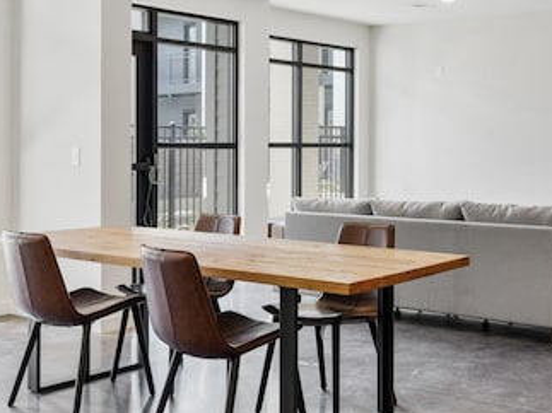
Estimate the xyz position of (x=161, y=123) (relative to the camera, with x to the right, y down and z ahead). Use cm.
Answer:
(-101, -74, 771)

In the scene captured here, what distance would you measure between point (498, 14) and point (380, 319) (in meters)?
6.48

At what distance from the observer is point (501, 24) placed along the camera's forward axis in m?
9.44

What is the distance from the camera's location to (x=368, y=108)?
10569 millimetres

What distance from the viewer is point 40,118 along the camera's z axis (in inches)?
243

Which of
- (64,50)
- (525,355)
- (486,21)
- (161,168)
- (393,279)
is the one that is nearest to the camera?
(393,279)

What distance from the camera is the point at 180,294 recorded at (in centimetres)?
326

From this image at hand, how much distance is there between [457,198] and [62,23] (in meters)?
5.42

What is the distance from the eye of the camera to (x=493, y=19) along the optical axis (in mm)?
9517

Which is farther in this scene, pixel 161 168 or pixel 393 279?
pixel 161 168

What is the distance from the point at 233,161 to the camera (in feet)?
27.7

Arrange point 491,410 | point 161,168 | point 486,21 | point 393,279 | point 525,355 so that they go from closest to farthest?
point 393,279 → point 491,410 → point 525,355 → point 161,168 → point 486,21

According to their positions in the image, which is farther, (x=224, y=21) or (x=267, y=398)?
(x=224, y=21)

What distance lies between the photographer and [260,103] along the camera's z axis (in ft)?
28.0

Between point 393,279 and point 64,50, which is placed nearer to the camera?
point 393,279

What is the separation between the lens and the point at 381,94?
10.5 metres

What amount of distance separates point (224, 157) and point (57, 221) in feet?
8.43

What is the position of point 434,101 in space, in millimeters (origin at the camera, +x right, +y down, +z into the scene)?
(1895, -1252, 10053)

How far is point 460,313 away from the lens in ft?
18.6

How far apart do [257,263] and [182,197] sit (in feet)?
14.8

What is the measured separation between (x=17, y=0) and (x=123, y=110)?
125 centimetres

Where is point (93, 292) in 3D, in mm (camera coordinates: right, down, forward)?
(-921, 434, 4462)

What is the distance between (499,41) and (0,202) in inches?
227
